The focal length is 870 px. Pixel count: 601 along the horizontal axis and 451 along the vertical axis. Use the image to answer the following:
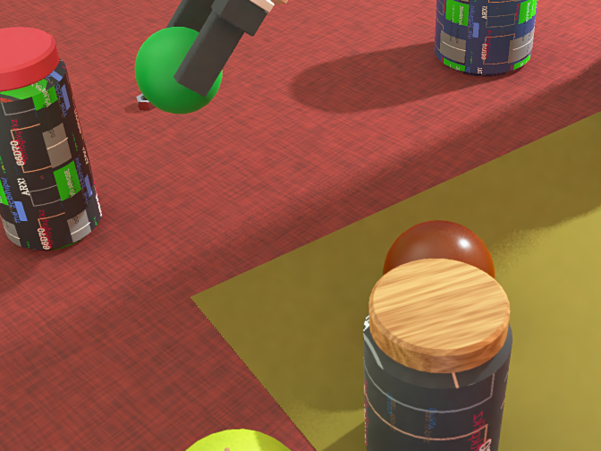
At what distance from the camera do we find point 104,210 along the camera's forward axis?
25.40 inches

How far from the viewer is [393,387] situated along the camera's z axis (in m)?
0.39

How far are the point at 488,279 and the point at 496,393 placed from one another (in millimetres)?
53

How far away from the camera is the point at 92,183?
2.003 ft

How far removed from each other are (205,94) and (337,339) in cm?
17.3

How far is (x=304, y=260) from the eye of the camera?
0.59 m

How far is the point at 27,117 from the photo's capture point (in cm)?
54.2

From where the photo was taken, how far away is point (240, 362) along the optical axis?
1.696 ft

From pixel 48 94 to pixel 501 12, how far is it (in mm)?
388

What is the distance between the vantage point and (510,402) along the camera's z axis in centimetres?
48.0

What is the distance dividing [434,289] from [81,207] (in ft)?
0.96

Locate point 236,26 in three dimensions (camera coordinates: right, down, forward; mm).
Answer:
(-38, -119, 520)

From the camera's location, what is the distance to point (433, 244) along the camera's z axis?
0.49 metres

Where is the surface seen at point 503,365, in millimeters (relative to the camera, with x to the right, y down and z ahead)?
(93, 64, 392)

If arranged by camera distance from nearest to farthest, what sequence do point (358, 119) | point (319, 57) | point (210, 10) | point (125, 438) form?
point (125, 438)
point (210, 10)
point (358, 119)
point (319, 57)

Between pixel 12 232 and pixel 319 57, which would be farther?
pixel 319 57

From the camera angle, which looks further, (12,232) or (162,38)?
(12,232)

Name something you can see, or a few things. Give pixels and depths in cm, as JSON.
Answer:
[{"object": "jar", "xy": [28, 136], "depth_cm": 54.9}, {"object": "ball", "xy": [163, 69], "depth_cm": 54.8}]
